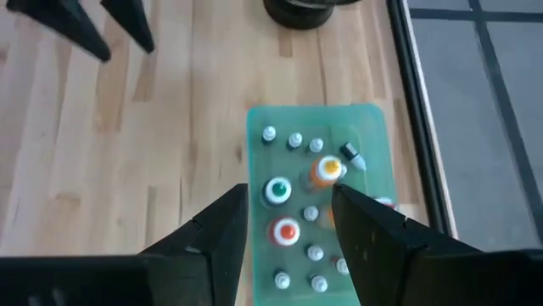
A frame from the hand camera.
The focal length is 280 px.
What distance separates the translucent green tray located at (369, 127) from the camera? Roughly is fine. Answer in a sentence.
The camera's distance to the translucent green tray located at (369, 127) comes out to 44 cm.
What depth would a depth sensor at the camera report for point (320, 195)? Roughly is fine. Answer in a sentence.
From the lens, point (320, 195) is about 40 cm away.
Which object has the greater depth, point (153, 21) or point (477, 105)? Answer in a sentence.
Between point (153, 21) and point (477, 105), the one lying at greater depth is point (477, 105).
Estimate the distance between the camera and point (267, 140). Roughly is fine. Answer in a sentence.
Point (267, 140) is at a depth of 40 cm.
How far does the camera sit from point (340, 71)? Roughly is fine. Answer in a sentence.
The camera sees point (340, 71) at a depth of 46 cm.
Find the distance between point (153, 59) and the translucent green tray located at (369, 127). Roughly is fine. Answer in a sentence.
The 3D distance between point (153, 59) and the translucent green tray located at (369, 127) comes to 36 cm.
